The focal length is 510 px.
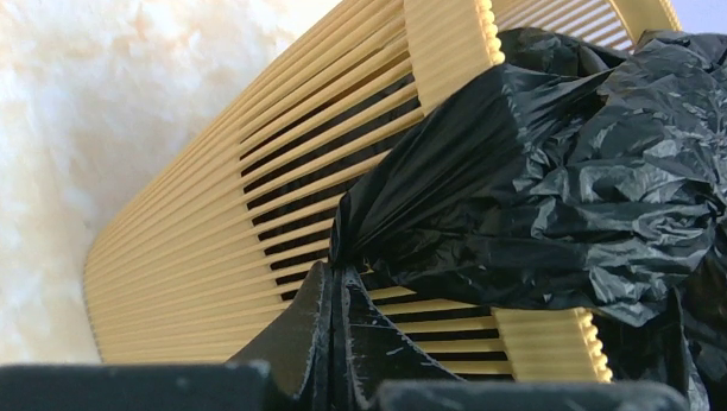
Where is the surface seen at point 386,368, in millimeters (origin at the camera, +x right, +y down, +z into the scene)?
(3, 25, 78)

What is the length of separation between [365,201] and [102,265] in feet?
0.728

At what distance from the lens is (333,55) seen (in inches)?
6.87

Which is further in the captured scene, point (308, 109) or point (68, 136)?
point (68, 136)

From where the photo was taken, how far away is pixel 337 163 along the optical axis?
0.167 metres

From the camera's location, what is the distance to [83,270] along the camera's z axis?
0.313m

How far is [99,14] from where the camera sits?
1.194ft

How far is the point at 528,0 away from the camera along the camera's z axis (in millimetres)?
269

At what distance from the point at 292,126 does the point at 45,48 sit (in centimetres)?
25.0

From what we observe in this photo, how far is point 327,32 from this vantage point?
18.2 centimetres

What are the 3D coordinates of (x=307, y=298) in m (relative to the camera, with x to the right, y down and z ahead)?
(-0.013, 0.021, 0.114)

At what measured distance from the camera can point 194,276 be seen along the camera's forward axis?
22.4 cm

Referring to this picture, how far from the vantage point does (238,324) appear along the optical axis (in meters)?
0.206

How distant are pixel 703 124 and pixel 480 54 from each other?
0.058 m

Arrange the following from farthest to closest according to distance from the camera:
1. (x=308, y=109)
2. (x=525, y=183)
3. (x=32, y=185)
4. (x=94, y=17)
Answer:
(x=94, y=17), (x=32, y=185), (x=308, y=109), (x=525, y=183)

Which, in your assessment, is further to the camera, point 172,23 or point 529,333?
point 172,23

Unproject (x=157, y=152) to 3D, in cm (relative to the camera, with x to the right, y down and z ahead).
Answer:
(-15.3, -3.9, 37.1)

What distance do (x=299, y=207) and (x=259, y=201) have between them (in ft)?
0.072

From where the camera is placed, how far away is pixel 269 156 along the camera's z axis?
0.190m

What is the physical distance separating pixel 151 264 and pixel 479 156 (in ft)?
0.624

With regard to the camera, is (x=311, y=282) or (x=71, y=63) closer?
(x=311, y=282)

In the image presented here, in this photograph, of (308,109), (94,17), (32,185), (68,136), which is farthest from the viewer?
(94,17)

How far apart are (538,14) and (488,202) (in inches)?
7.69
